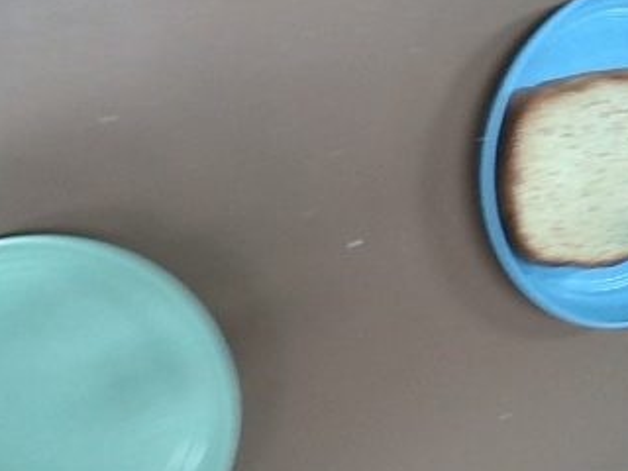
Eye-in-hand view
distance from camera to the bread? (Unit: cm) Answer: about 45.6 cm
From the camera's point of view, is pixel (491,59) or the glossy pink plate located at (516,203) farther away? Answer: not in this picture
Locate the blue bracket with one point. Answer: no blue bracket in view
